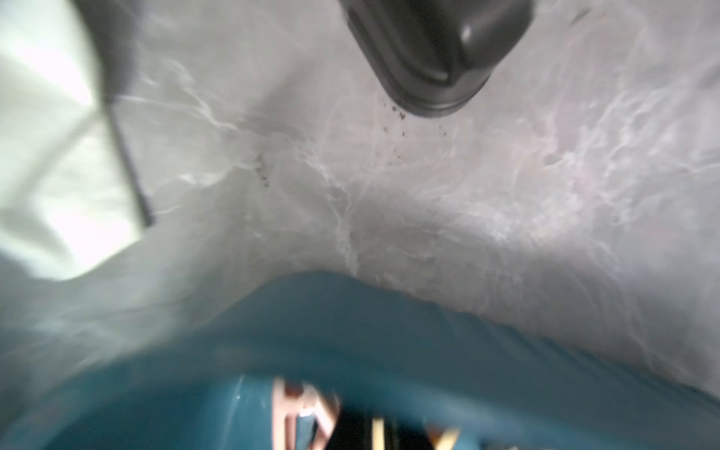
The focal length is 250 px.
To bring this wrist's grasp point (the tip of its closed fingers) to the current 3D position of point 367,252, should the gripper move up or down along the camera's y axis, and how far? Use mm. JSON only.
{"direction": "up", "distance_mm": 38}

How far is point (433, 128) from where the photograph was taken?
9.3 centimetres

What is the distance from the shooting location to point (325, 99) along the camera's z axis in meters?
0.093

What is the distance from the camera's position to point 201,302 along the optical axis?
0.105 m

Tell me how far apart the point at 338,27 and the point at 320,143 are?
0.037 meters

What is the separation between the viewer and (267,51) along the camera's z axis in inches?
3.55

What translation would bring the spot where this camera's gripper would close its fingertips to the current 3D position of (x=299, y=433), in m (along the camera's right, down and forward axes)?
(-0.029, 0.028, 0.004)

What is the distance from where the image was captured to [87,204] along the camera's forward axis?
8.9 centimetres

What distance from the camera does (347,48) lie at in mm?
90

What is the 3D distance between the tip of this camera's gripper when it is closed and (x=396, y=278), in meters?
0.031

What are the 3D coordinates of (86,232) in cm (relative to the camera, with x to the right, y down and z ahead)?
(-10.2, 0.4, 9.0)

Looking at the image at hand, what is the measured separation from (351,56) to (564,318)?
12.7 centimetres

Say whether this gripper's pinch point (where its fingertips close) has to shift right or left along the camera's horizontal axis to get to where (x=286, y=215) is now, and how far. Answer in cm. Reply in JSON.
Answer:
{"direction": "left", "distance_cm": 3.4}

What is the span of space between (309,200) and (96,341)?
4.27 inches

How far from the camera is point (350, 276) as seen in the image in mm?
102

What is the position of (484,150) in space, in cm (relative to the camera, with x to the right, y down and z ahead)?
(4.2, -2.4, 9.4)

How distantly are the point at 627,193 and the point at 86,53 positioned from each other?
195 millimetres

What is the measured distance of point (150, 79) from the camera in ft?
0.299

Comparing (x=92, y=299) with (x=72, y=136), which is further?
(x=92, y=299)

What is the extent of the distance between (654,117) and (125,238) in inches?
7.97

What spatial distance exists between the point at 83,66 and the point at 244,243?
0.233ft

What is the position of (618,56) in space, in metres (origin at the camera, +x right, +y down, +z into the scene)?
(0.087, -0.054, 0.090)

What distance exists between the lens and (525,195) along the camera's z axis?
0.097 metres
